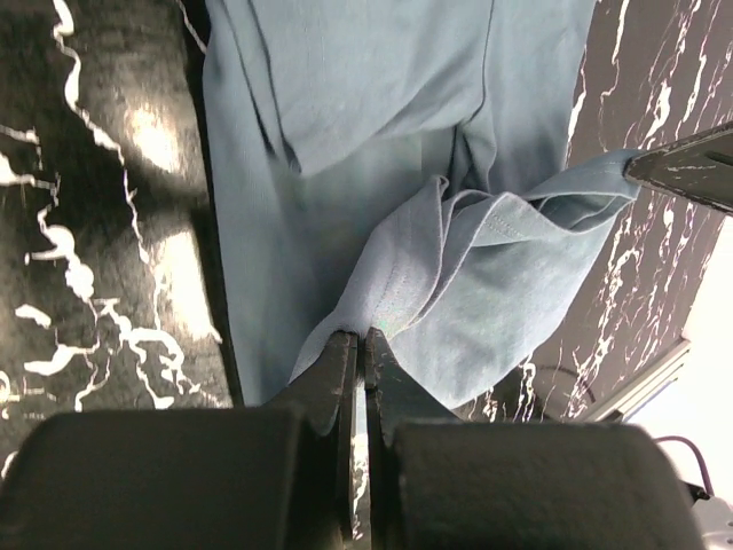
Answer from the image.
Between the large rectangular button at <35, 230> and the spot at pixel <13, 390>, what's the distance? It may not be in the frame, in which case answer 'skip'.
skip
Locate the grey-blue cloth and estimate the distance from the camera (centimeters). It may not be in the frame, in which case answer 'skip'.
<344, 126>, 17.8 cm
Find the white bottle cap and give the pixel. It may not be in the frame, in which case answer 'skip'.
skip
